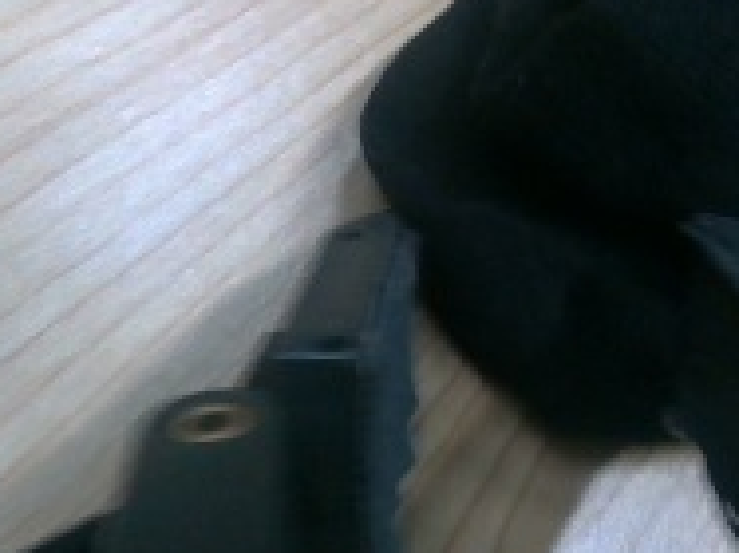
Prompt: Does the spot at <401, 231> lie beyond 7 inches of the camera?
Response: No.

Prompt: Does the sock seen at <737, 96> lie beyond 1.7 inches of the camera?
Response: Yes.

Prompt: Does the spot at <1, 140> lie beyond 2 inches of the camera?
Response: Yes.

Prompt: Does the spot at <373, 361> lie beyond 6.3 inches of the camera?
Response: No.

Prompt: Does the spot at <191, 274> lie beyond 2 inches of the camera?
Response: Yes.

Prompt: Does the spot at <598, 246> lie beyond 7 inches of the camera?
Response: No.

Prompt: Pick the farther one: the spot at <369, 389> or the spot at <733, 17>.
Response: The spot at <733, 17>.

